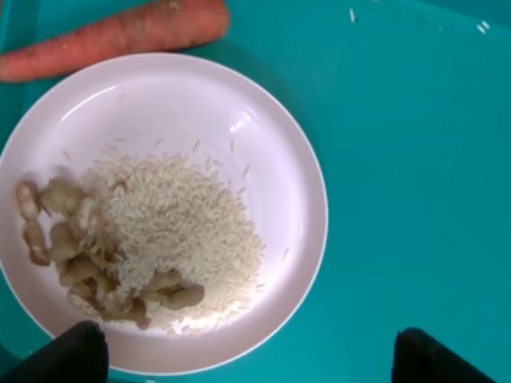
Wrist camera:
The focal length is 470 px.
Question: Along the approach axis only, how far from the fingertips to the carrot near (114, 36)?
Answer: Approximately 0.170 m.

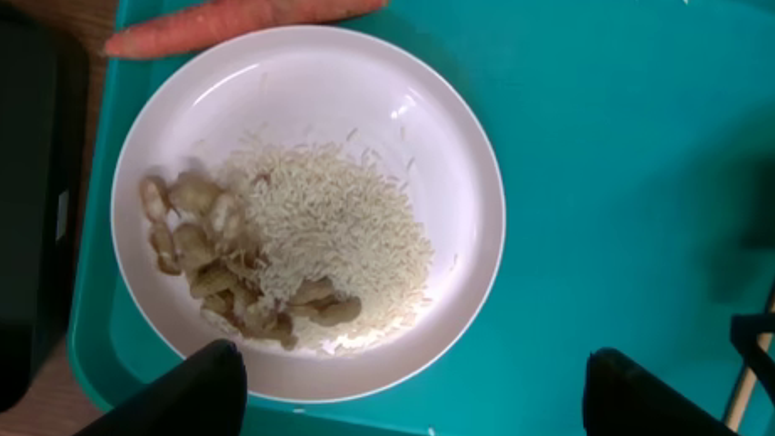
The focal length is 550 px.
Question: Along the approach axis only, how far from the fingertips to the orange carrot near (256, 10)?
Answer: Approximately 0.169 m.

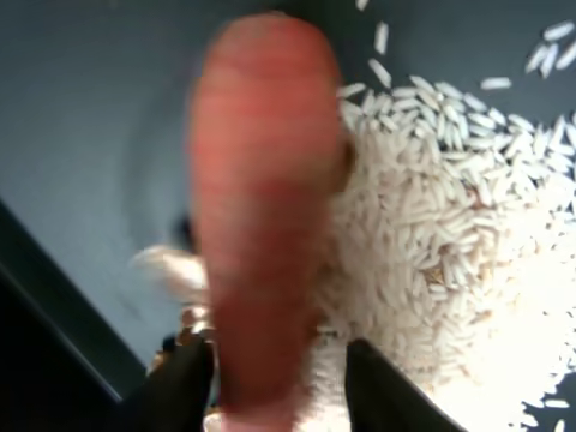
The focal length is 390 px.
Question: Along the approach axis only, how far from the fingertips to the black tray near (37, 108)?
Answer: Approximately 0.030 m.

